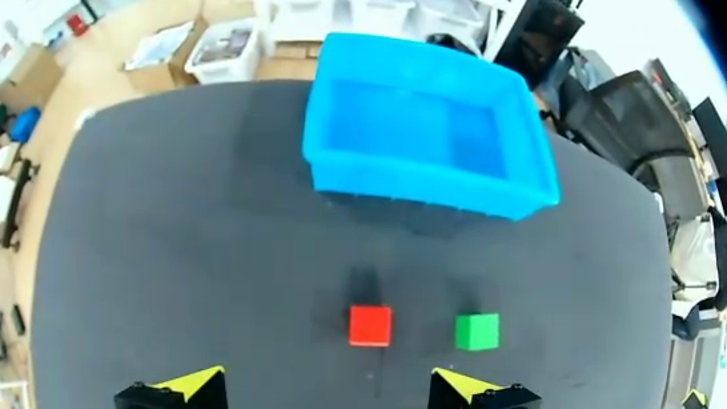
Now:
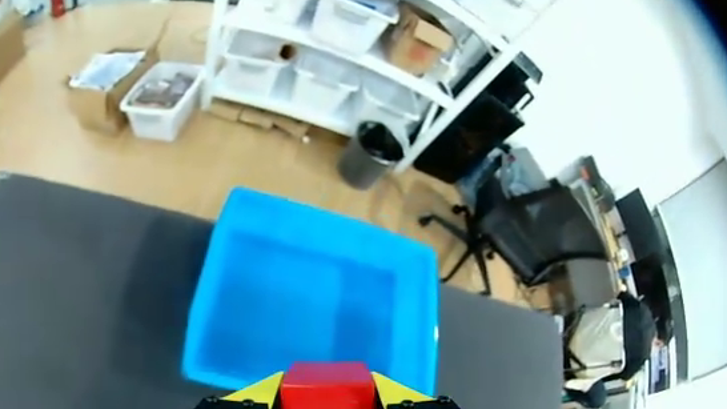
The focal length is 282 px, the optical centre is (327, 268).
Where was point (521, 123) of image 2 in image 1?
[581, 21]
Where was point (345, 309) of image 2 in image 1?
[454, 137]
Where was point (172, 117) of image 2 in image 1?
[241, 64]
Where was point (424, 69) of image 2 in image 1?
out of view
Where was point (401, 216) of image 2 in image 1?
hidden
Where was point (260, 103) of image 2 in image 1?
[324, 35]
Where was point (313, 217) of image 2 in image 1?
[405, 49]
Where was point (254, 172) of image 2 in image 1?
hidden
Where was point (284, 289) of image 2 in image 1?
[392, 120]
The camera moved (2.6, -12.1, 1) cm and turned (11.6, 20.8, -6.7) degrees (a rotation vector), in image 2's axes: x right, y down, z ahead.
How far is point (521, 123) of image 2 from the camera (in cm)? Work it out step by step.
Same point in image 1: (581, 21)
Lens distortion: too large to triangulate
Depth by eye ≈ 108.4 cm
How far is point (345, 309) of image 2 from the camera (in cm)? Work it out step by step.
Same point in image 1: (454, 137)
Lens distortion: too large to triangulate
Depth by eye ≈ 31.6 cm
